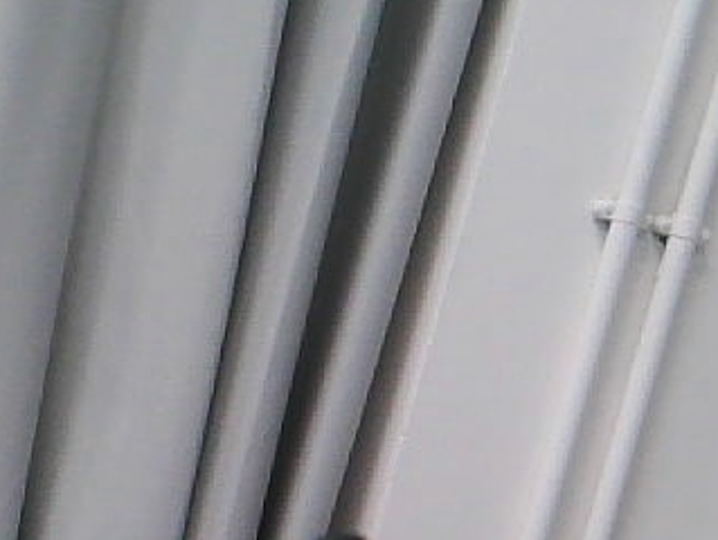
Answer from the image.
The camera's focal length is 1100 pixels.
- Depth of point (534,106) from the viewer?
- 0.794 m
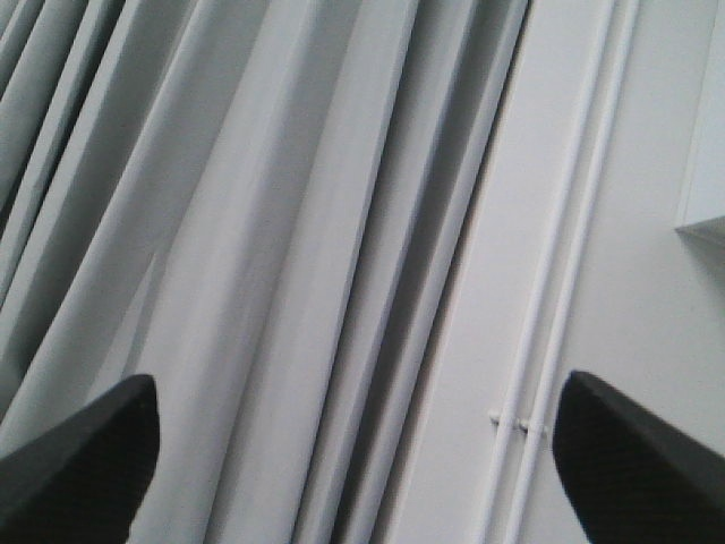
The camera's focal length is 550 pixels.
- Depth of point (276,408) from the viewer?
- 0.782 m
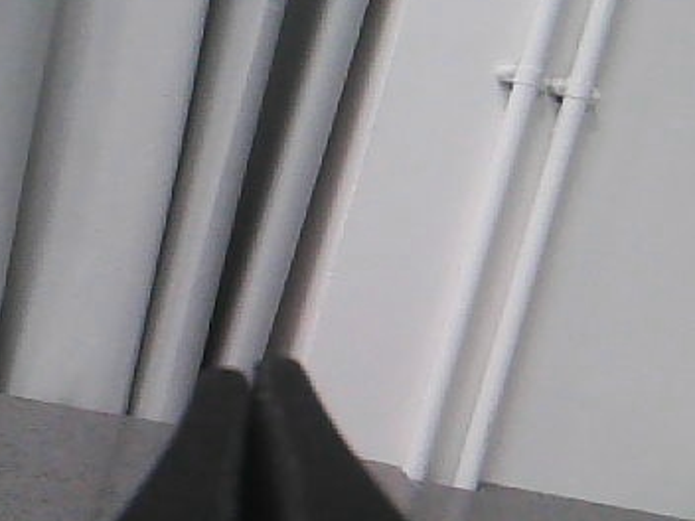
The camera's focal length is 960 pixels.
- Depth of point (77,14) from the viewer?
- 0.712 m
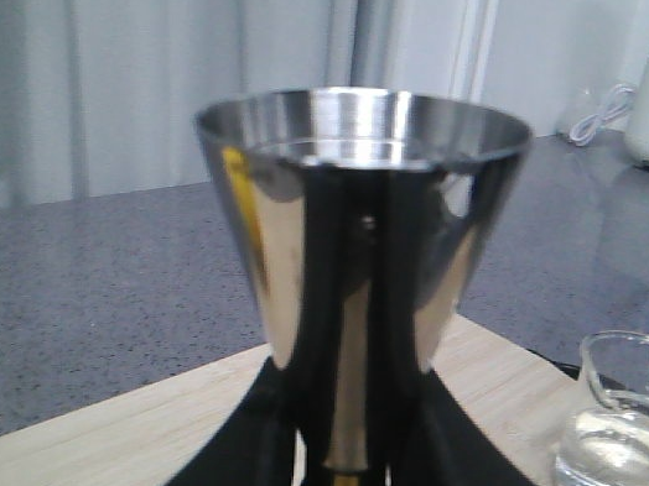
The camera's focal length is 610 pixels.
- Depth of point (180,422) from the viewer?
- 0.270 m
